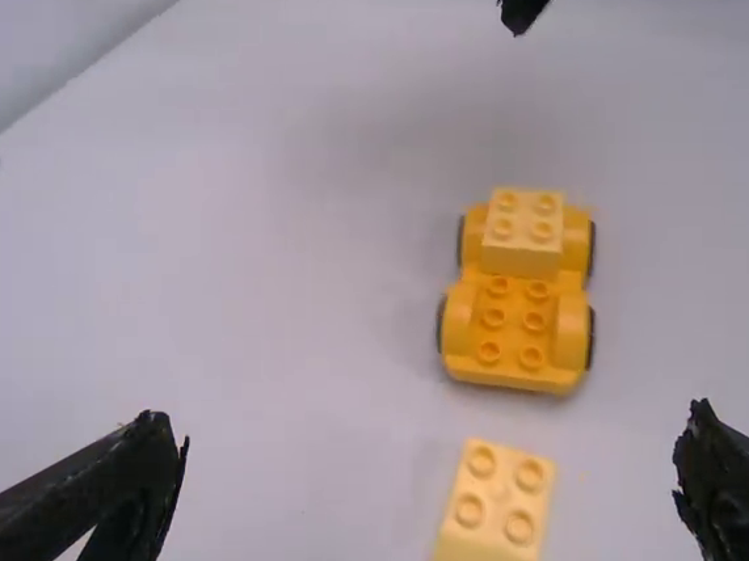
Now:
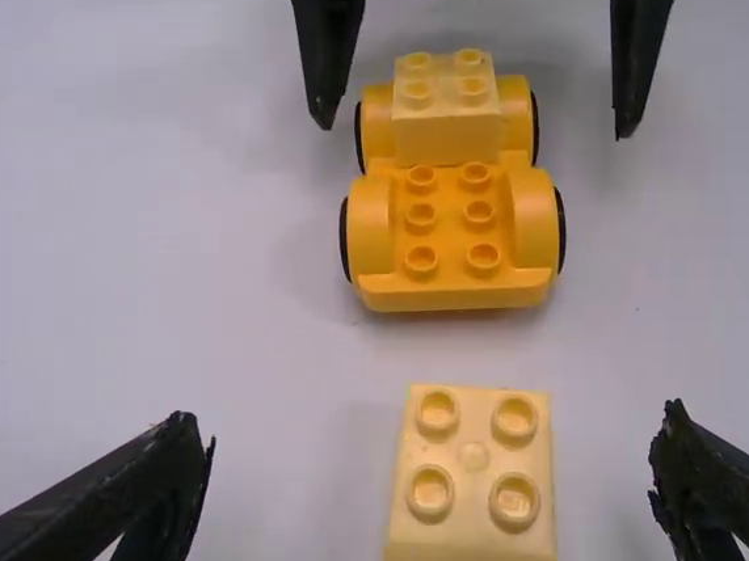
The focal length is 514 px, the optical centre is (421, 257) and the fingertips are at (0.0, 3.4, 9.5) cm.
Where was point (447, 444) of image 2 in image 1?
[485, 482]
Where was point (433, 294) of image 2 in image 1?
[494, 376]
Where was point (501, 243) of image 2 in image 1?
[545, 348]
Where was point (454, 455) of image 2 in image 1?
[488, 490]
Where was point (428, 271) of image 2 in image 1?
[492, 361]
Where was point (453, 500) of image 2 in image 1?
[483, 517]
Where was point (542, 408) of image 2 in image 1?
[550, 471]
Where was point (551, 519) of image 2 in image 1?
[541, 543]
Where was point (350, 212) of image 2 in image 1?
[446, 311]
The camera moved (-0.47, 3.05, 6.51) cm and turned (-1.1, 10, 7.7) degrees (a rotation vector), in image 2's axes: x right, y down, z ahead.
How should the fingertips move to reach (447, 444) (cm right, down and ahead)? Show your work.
Same point in image 1: (485, 482)
Lens distortion: small
Without the rotation = (485, 482) rotated by (1.1, -10, -7.7) degrees = (423, 463)
Parallax in x = 423 − 447 = -24 px
Pixels from centre = 423 − 421 = 2 px
Depth = (focal length × move right − pixels from centre × move ahead) ÷ parallax = (514 × (-0.47) − 2 × 6.51) ÷ (-24) = (-241.58 − 13.02) ÷ (-24) = -254.6 ÷ (-24) = 10.6 cm
Right of the camera = (x − centre x) × depth ÷ focal length = (447 − 421) × 10.6 ÷ 514 = 0.5 cm
Down from the camera = (y − centre y) × depth ÷ focal length = (444 − 257) × 10.6 ÷ 514 = 3.9 cm
From the fingertips = (right, down, depth) − fingertips = (0.5, 3.9, 10.6) − (0.0, 3.4, 9.5) = (0.5, 0.5, 1.1) cm
Between the fingers? maybe
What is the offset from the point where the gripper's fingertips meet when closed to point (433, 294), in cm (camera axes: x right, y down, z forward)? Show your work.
Same point in image 1: (494, 376)
Lens distortion: small
Without the rotation = (494, 376) rotated by (1.1, -10, -7.7) degrees = (418, 360)
Parallax in y = 360 − 294 = 66 px
Pixels from centre = 360 − 257 = 103 px
Depth = (focal length × move down − pixels from centre × move ahead) ÷ parallax = (514 × 3.05 − 103 × 6.51) ÷ 66 = (1567.7 − 670.53) ÷ 66 = 897.17 ÷ 66 = 13.6 cm
Right of the camera = (x − centre x) × depth ÷ focal length = (433 − 421) × 13.6 ÷ 514 = 0.3 cm
Down from the camera = (y − centre y) × depth ÷ focal length = (294 − 257) × 13.6 ÷ 514 = 1.0 cm
From the fingertips = (right, down, depth) − fingertips = (0.3, 1.0, 13.6) − (0.0, 3.4, 9.5) = (0.3, -2.4, 4.1) cm
Between the fingers? no
